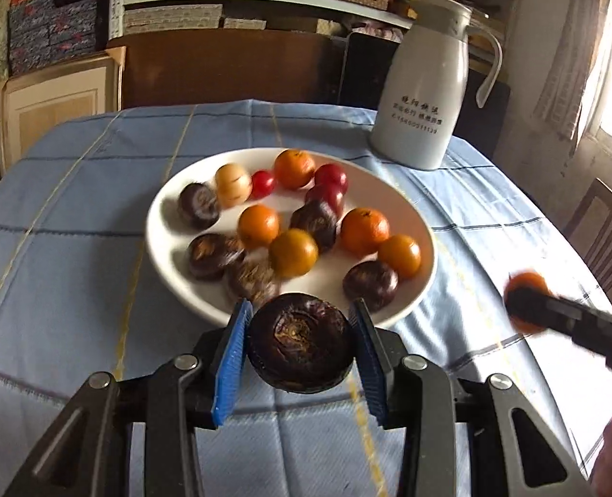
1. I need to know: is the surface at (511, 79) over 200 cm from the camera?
Nope
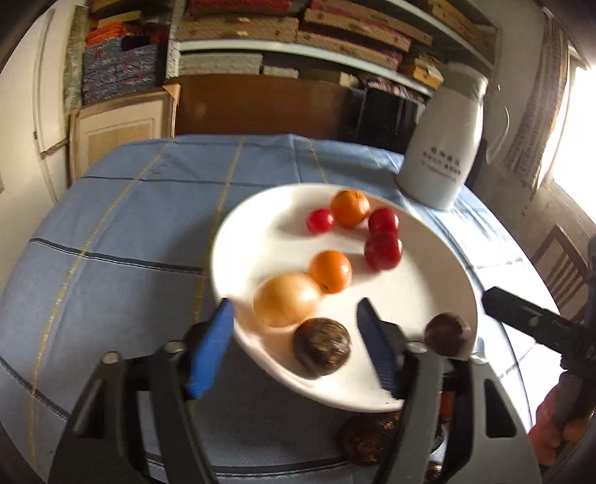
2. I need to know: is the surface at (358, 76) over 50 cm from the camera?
Yep
